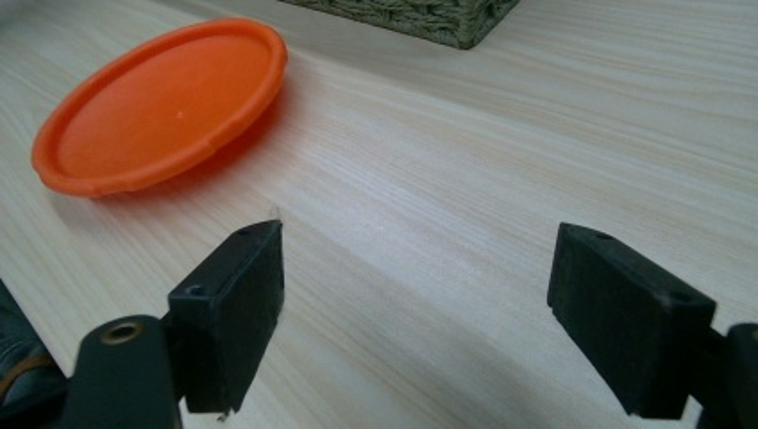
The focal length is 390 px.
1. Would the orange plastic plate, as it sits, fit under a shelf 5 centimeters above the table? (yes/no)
Yes
